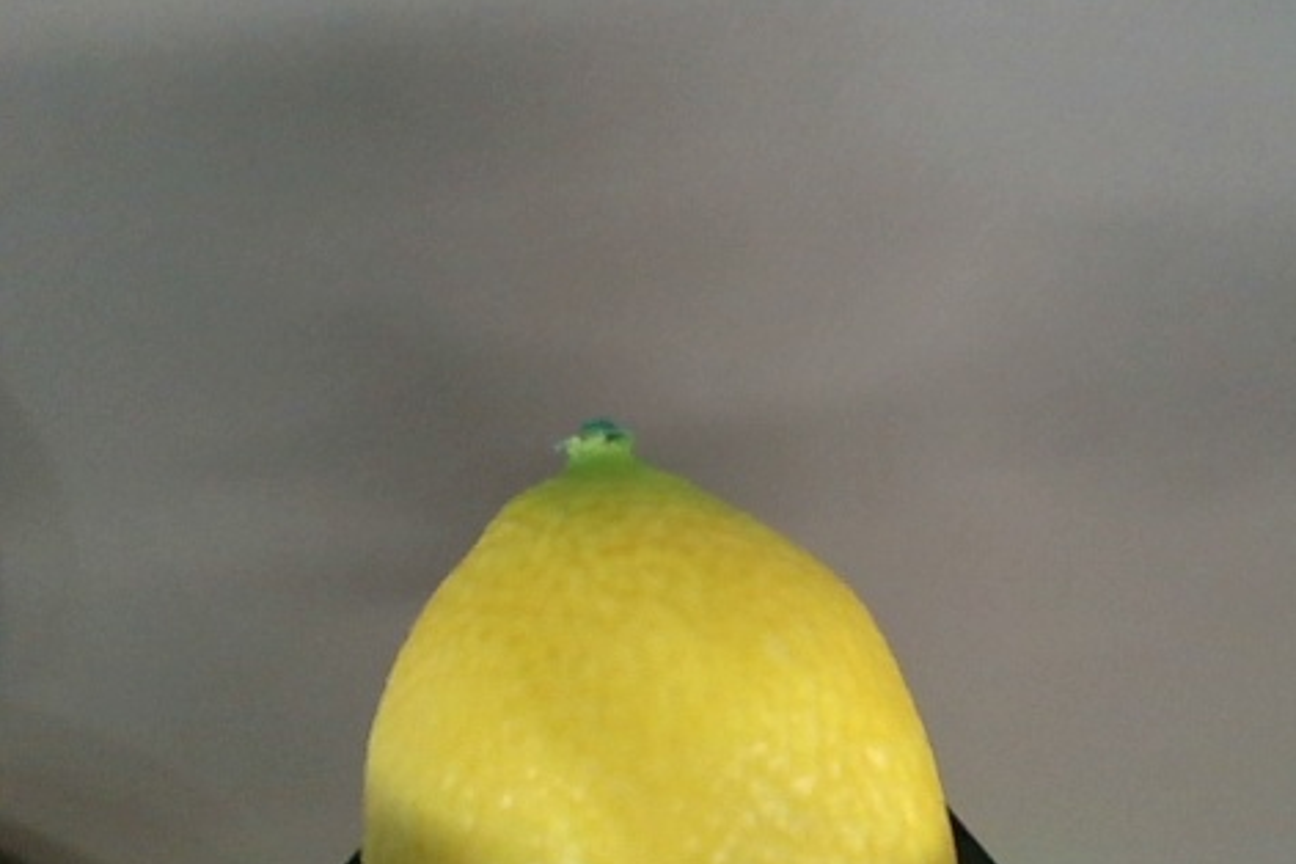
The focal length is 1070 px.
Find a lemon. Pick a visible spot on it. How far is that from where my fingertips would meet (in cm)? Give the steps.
Where the fingertips would meet: at (682, 804), depth ≈ 16.4 cm
Lemon: at (656, 851), depth ≈ 10.3 cm
Ahead = object depth − fingertip depth = 10.3 − 16.4 = -6.1 cm
Right of the fingertips ≈ 0.1 cm
Down from the fingertips ≈ -1.7 cm
Total distance = √(ahead² + right² + down²) = √((-6.1)² + 0.1² + (-1.7)²) = 6.3 cm
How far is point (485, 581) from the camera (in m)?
0.127
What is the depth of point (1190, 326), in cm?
26.9
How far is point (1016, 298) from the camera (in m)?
0.267
